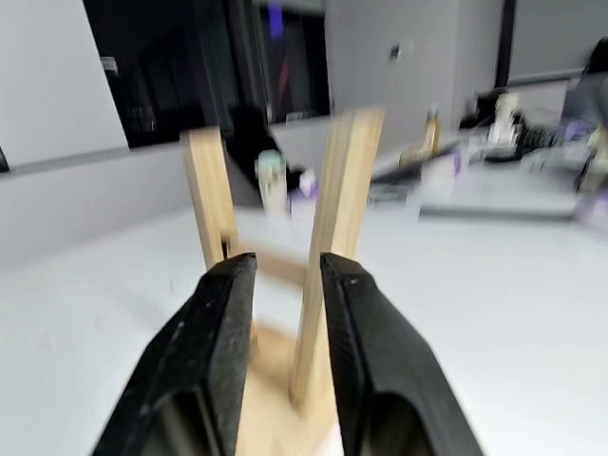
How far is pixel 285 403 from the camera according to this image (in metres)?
0.237

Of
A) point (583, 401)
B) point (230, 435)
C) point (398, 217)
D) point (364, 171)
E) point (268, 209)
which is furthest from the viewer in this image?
point (268, 209)

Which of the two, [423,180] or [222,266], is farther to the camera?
[423,180]

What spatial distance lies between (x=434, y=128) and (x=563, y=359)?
3.459ft

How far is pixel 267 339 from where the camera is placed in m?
0.310

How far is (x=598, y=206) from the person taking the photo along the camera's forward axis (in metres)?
0.436

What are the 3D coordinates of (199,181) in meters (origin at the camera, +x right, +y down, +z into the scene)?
(-0.088, -0.056, 0.260)

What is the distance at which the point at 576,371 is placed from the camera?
24.5 centimetres

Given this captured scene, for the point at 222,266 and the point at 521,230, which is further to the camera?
the point at 521,230

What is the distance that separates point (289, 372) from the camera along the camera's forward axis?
0.868 ft

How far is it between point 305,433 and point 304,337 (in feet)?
0.231

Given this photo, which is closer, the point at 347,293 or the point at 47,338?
the point at 347,293

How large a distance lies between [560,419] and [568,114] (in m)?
1.350

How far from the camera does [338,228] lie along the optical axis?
17.4cm

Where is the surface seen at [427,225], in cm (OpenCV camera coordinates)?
(25.9, -3.8, 57.6)

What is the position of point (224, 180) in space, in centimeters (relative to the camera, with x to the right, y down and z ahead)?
(-6.9, -6.1, 27.6)

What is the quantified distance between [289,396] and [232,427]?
0.195 m

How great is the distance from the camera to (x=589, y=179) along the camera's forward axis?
0.667 m

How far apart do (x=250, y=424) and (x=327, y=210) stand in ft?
0.584

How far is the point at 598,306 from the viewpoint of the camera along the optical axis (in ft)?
1.011

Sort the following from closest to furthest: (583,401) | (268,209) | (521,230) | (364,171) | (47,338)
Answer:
(364,171)
(583,401)
(47,338)
(521,230)
(268,209)

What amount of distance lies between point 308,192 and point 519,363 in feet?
1.800

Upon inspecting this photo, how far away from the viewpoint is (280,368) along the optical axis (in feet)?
0.893
